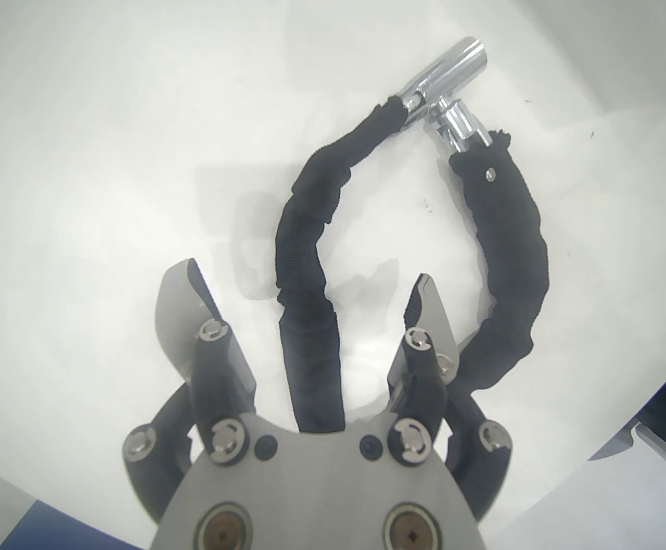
**Is it the spot at pixel (233, 426) or the spot at pixel (406, 245) that's farther from the camera?**
the spot at pixel (406, 245)

**The spot at pixel (217, 178): more than 200 millimeters from the lens or not?**
nope

**distance from camera to the spot at pixel (474, 95), in mm?**
124 millimeters

